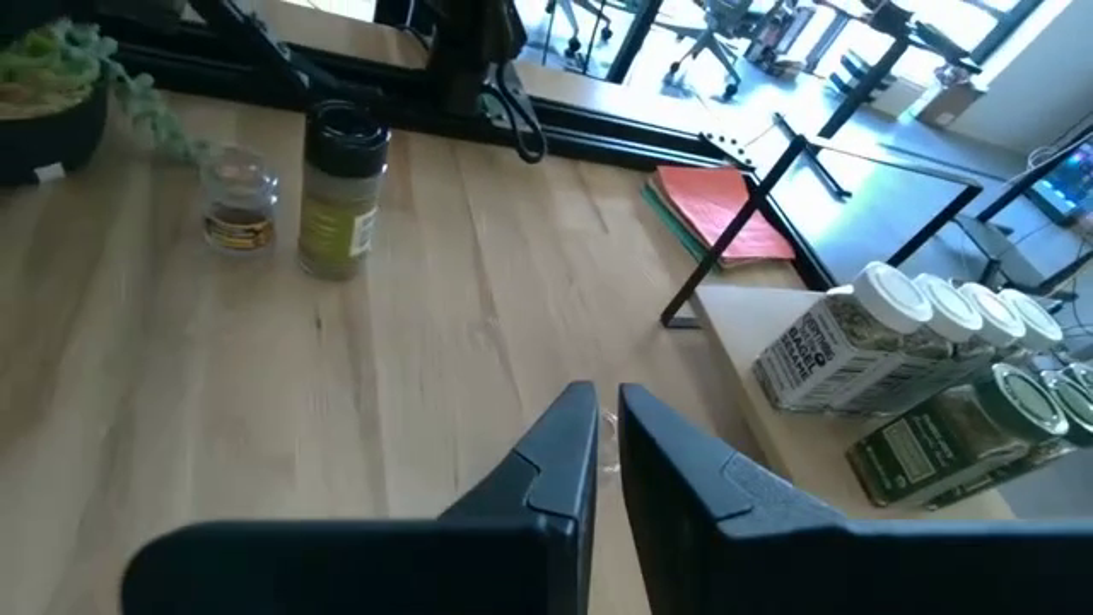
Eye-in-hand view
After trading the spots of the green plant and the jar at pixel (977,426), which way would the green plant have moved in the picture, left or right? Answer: right
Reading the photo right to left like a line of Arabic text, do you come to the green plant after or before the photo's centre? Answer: after
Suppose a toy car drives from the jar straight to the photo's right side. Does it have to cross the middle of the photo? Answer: no
